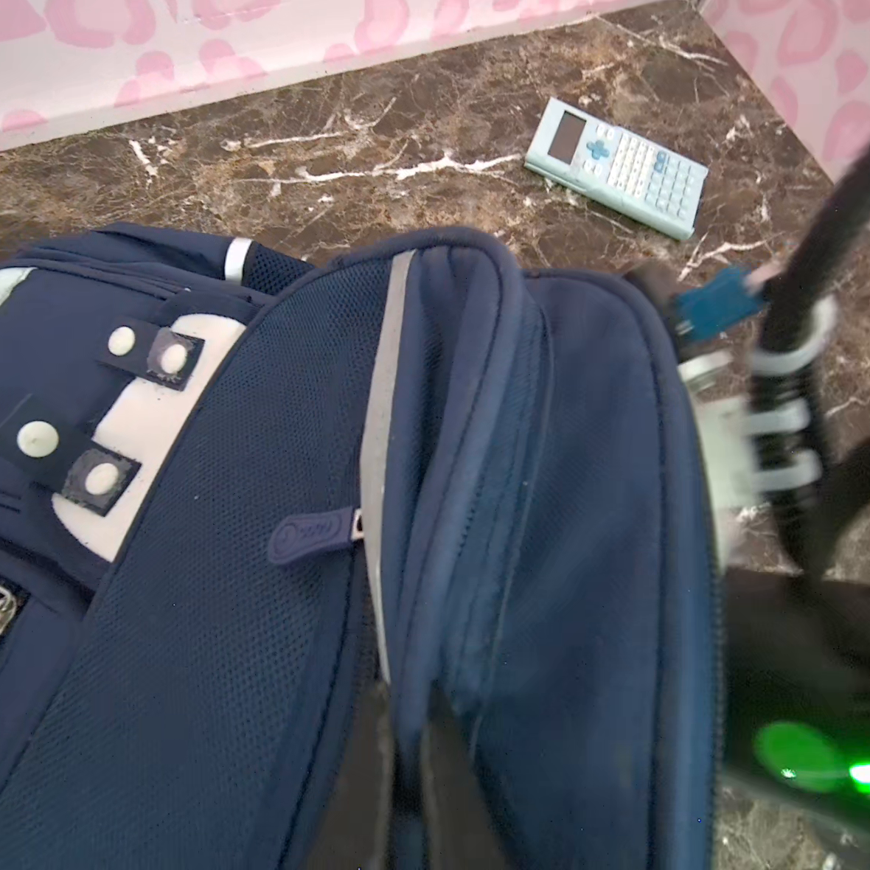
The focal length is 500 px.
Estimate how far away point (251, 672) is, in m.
0.129
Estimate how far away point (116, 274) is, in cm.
30.2
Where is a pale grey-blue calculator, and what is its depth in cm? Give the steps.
Pixel: (585, 152)
Endpoints: (536, 130), (697, 206)
Apparent size = √((697 − 536)² + (206 − 130)²) = 178 px
Physical size ≈ 16.1 cm
Distance = focal length × physical size / apparent size = 500 × 16.1 / 178 = 45.2 cm
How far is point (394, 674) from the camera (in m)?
0.085
